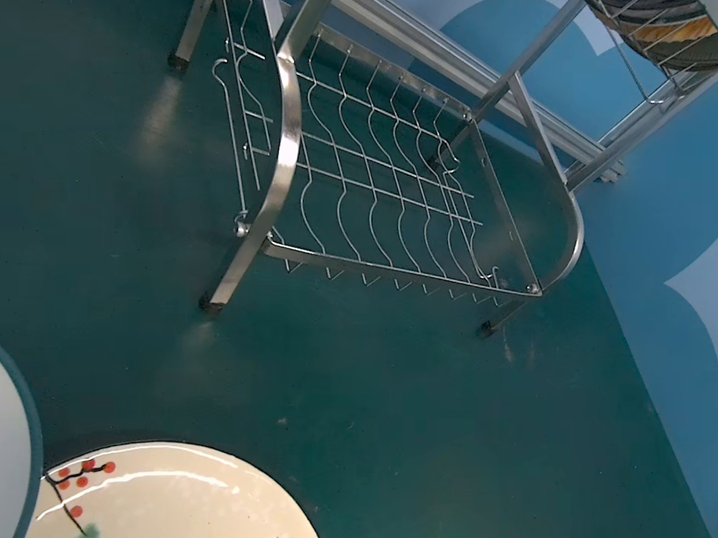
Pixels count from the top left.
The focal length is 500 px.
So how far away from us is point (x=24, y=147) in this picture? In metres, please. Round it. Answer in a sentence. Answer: It's roughly 0.37 meters from the lens.
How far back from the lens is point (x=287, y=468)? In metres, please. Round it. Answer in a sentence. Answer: It's about 0.34 meters away.
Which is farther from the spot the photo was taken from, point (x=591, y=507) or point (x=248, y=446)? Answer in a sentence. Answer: Point (x=591, y=507) is deeper.
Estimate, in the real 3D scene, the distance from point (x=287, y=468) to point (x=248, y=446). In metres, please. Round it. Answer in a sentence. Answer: That's roughly 0.03 meters.
